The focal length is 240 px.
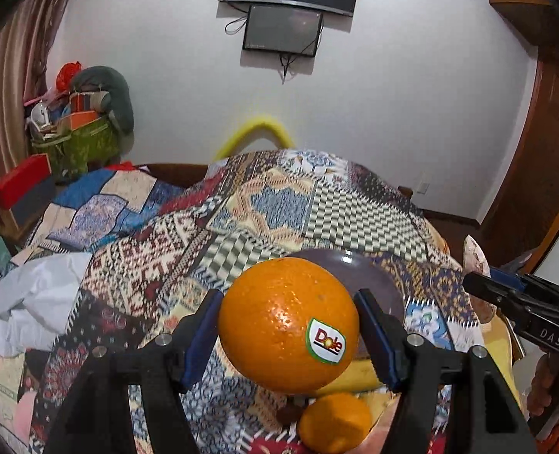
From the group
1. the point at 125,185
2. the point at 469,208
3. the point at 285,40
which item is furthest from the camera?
the point at 469,208

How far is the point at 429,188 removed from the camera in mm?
1595

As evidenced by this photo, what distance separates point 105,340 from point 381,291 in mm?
375

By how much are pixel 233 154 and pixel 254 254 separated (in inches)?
47.03

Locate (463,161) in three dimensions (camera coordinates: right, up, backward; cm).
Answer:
(145.3, 53.6, -141.7)

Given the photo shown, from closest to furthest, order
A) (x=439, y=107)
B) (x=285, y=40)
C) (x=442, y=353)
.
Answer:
1. (x=442, y=353)
2. (x=285, y=40)
3. (x=439, y=107)

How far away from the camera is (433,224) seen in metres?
1.682

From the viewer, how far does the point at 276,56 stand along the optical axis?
1079 millimetres

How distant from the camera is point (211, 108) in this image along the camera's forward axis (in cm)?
125.5

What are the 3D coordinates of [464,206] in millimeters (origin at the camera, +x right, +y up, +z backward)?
(1687, 199, -1689)

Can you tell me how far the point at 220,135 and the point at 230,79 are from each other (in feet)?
1.172

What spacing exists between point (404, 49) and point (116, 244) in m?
1.638

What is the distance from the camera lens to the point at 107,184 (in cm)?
72.0

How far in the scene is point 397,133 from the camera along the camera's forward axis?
134.2 cm

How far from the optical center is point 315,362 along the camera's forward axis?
7.8 cm

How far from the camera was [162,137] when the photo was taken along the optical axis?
1340 millimetres

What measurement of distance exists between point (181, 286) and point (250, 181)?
11.50 inches

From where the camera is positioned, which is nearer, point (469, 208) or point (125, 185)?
point (125, 185)

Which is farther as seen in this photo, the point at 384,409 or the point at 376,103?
the point at 376,103

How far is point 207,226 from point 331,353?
0.342m

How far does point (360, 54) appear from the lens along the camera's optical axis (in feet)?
3.440

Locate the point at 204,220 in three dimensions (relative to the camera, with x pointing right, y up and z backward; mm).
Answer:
(-130, 11, -394)

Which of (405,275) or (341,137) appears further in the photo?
(341,137)
